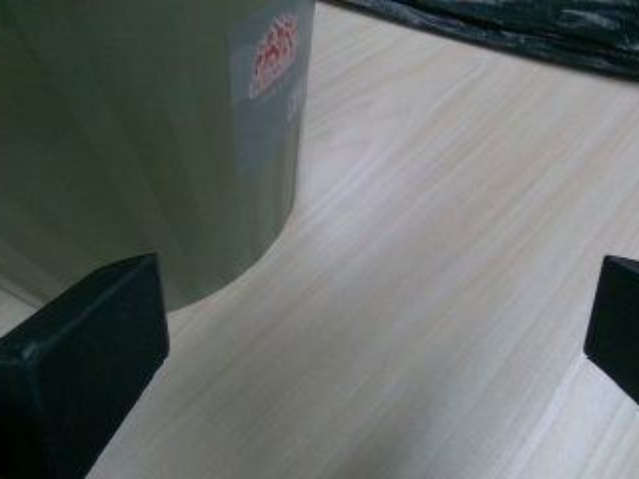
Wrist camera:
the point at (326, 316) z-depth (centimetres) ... 19.8
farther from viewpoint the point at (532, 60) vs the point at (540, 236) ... point at (532, 60)
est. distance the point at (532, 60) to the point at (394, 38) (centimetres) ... 10.0
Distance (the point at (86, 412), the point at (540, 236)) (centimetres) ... 21.8
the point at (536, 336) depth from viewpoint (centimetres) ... 19.2
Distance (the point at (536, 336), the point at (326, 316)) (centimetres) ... 9.6
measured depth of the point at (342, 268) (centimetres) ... 21.1
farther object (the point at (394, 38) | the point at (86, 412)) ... point at (394, 38)
